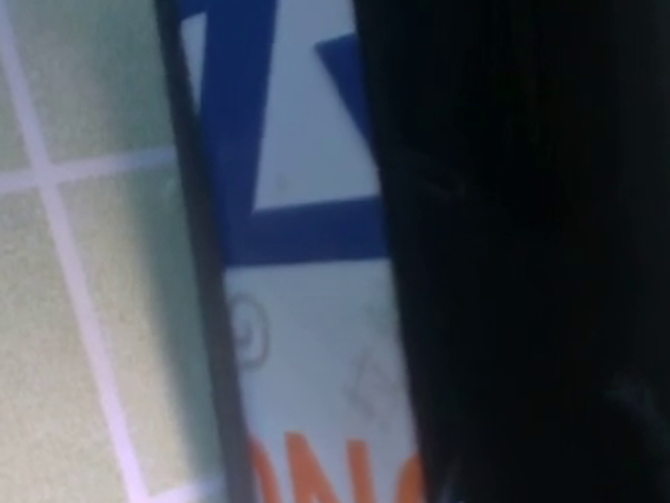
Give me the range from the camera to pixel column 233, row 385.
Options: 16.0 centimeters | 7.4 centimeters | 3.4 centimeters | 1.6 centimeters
16.0 centimeters
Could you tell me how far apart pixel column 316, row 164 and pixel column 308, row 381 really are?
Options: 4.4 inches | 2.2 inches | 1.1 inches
1.1 inches
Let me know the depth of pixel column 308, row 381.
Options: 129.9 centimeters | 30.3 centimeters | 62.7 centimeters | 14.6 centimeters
14.6 centimeters
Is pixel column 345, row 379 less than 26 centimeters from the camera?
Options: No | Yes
Yes
